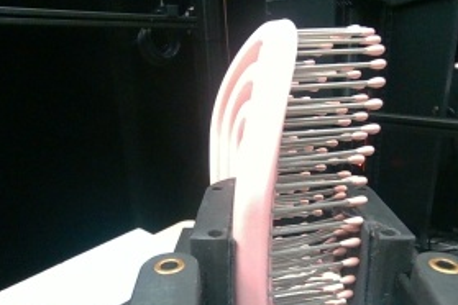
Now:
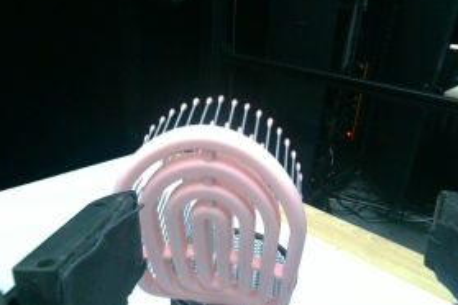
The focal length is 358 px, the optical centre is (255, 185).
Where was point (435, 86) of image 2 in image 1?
[446, 108]
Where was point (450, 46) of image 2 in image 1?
[455, 66]
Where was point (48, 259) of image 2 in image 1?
on the gripper
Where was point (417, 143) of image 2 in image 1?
[436, 168]
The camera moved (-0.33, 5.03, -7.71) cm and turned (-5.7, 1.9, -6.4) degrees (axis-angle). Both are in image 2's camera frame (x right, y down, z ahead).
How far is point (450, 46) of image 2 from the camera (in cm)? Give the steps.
Same point in image 1: (455, 66)
Lens distortion: small
Without the rotation = (455, 66) rotated by (5.7, -1.9, 6.4) degrees = (461, 51)
Parallax in x = 461 - 450 = 11 px
Pixels from centre = 461 - 255 = 206 px
Depth = (focal length * move right - pixels from centre * move ahead) / parallax = (358 * (-0.33) - 206 * (-7.71)) / 11 = (-118.14 - (-1588.26)) / 11 = 1470.12 / 11 = 133.6 cm
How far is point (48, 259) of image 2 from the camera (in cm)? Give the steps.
Same point in image 1: it moves with the camera, so can't triangulate
Depth: about 6.2 cm
